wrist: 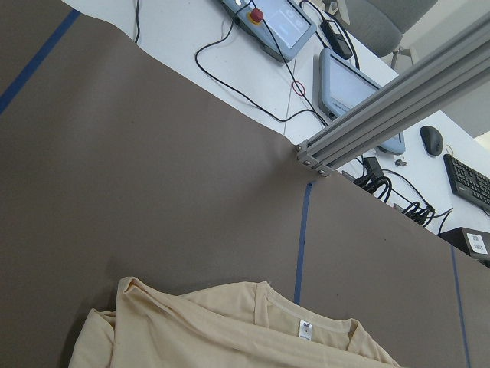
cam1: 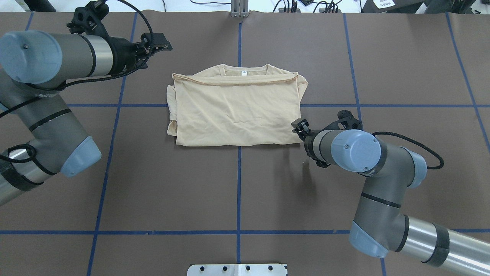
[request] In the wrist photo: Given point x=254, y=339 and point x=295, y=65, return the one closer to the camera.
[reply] point x=254, y=339
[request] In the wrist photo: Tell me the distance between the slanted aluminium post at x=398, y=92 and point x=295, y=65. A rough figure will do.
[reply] 504 millimeters
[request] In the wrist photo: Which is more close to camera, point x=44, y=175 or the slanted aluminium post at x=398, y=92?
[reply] point x=44, y=175
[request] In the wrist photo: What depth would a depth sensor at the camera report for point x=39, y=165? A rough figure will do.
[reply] 352 millimeters
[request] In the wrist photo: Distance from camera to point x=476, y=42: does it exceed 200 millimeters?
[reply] yes
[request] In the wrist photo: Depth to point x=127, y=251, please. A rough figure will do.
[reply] 369 millimeters
